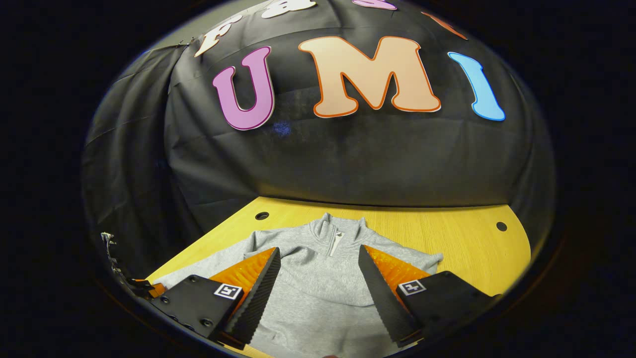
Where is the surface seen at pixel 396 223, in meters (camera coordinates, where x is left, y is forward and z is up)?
(-0.224, 0.404, -0.132)

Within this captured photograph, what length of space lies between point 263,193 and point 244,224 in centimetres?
18.5

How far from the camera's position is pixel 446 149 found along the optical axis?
1.071ft

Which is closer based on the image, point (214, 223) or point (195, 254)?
point (195, 254)

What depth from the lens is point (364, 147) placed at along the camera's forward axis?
1.379 feet

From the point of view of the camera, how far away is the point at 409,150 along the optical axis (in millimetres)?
376

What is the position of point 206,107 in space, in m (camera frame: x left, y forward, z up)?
(0.442, 0.442, 0.341)

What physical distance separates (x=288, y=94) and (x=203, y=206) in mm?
688

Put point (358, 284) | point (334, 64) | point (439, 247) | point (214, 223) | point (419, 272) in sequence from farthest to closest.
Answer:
point (214, 223) > point (334, 64) > point (439, 247) > point (358, 284) > point (419, 272)

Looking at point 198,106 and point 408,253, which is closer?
point 408,253

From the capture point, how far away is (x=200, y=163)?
55.3 cm

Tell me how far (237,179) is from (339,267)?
21.05 inches

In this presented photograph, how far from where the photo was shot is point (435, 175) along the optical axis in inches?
14.52

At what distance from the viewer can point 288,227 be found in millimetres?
453

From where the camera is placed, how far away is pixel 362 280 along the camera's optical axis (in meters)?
0.24

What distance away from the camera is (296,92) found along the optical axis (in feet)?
1.28

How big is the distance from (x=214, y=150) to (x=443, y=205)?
86.9cm

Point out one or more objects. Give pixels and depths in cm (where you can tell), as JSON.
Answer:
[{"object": "counter", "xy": [462, 243]}, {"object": "garment", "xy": [323, 279], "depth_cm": 25.8}]
